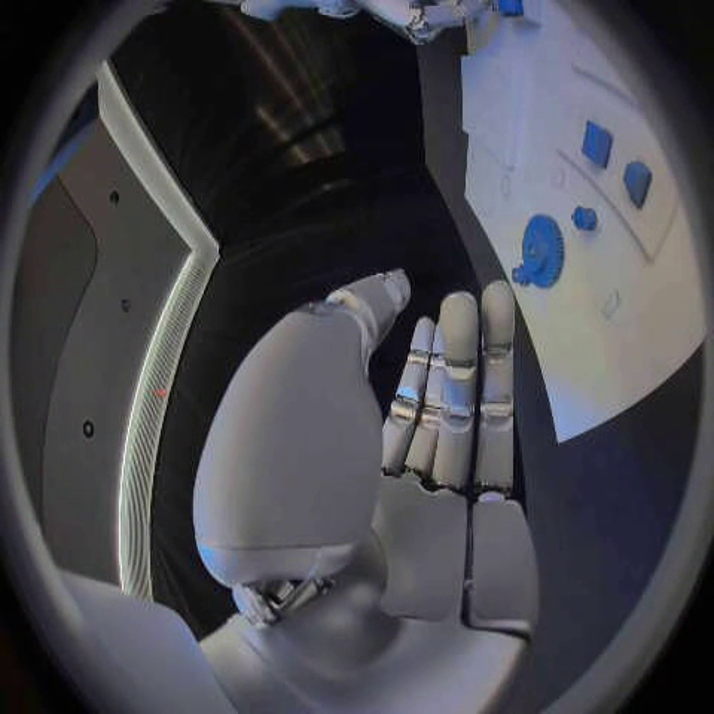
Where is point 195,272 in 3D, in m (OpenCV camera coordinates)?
(-1.233, -0.512, 1.176)

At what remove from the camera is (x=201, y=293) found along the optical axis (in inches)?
47.15

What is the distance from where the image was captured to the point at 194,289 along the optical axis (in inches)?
45.26

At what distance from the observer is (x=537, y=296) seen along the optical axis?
0.179 metres

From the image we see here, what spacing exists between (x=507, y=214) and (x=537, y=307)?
0.363 ft

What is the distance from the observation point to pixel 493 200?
235mm

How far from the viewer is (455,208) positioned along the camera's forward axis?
0.442 metres

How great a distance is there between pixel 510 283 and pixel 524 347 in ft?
0.250

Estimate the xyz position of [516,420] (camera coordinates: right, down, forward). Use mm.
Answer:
(258, 82, 267)

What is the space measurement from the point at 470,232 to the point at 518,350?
24.3cm

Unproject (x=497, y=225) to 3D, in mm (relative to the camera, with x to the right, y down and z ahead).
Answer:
(211, -163, 242)

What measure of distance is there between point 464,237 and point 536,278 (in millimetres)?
317

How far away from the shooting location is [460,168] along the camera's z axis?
33.3 cm

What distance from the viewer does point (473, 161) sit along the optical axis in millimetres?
259

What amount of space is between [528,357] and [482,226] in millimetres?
207

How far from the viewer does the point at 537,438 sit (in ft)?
0.671

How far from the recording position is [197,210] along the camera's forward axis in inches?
48.55
